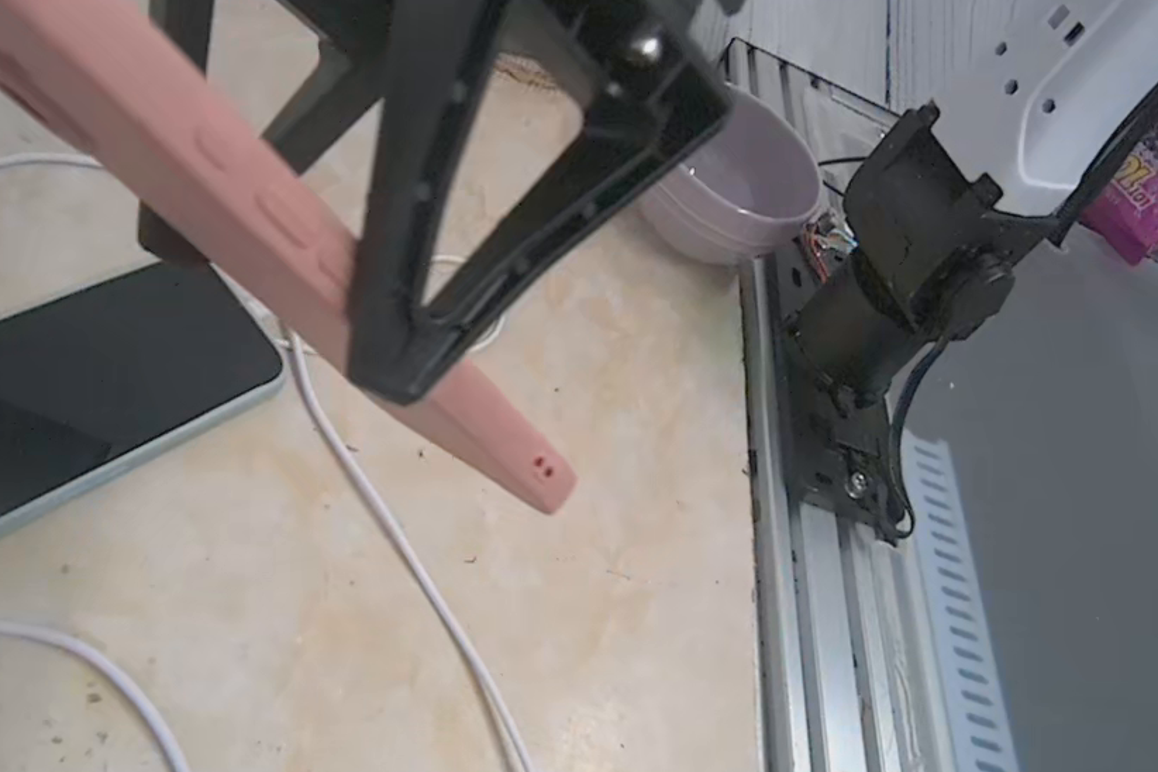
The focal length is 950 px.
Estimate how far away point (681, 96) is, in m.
0.17
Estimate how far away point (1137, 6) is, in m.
0.37
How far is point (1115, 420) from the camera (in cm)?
63.0
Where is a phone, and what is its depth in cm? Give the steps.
Location: (14, 414)
Edges: (17, 314), (101, 483)
Span in pixels = sqrt((101 - 17)^2 + (483 - 314)^2) = 189 px
Physical span ≈ 7.1 cm
Depth = focal length * physical span / span in pixels = 950 * 7.1 / 189 = 35.7 cm
